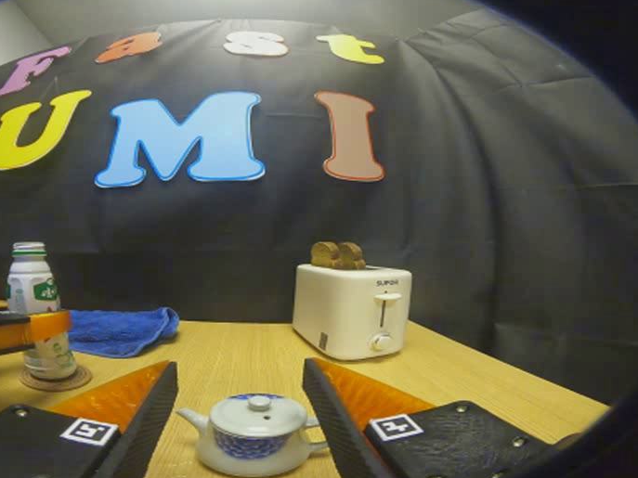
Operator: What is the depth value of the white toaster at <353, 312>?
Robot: 15.5in.
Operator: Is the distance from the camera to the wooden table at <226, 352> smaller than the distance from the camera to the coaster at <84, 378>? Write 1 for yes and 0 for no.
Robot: 0
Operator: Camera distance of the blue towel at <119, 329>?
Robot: 12.9in.
